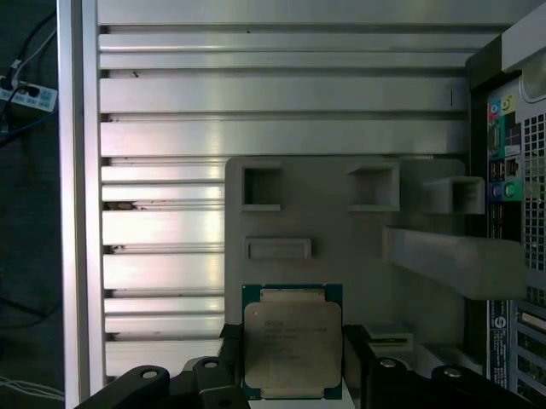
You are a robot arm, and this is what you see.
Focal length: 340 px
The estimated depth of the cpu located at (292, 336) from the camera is 144 mm.
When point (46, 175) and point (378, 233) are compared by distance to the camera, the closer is point (378, 233).
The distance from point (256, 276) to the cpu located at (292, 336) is 156 mm.
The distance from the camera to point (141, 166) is 303 mm.
